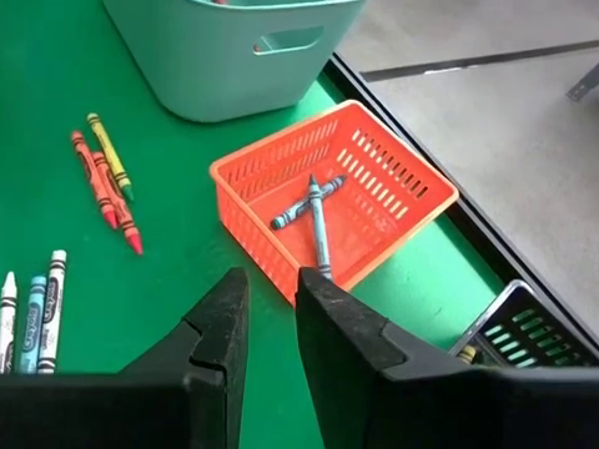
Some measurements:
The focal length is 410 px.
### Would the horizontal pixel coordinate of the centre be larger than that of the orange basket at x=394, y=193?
no

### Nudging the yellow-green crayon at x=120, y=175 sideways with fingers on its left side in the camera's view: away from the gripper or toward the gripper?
toward the gripper

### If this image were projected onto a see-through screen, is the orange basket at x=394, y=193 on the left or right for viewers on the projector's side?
right

